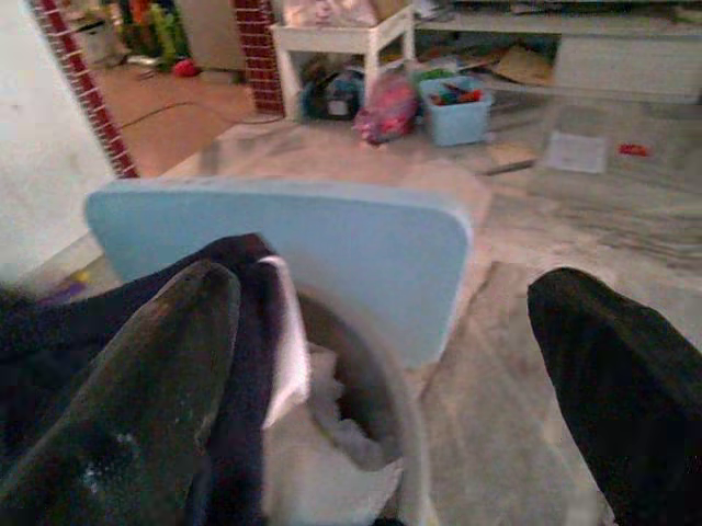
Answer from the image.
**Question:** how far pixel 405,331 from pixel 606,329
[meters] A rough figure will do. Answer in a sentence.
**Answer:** The vector from pixel 405,331 to pixel 606,329 has a length of 0.35 metres.

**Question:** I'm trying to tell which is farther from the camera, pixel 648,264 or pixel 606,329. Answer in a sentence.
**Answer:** Between pixel 606,329 and pixel 648,264, the one that lies farther from the camera is pixel 648,264.

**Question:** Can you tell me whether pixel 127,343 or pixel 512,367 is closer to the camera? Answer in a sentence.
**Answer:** Comparing pixel 127,343 and pixel 512,367, the smaller distance from the camera belongs to pixel 127,343.

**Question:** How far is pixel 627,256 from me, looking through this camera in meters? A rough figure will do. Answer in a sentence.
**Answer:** The range from the camera to pixel 627,256 is 1.20 metres.

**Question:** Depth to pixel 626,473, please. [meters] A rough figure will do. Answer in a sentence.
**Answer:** In camera coordinates, pixel 626,473 has a depth of 0.07 metres.

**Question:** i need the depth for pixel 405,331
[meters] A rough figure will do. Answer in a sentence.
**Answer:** Pixel 405,331 sits 0.42 metres from the camera.

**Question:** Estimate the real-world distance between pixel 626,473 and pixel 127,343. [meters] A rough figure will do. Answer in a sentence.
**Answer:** The actual distance between pixel 626,473 and pixel 127,343 is close to 0.08 metres.

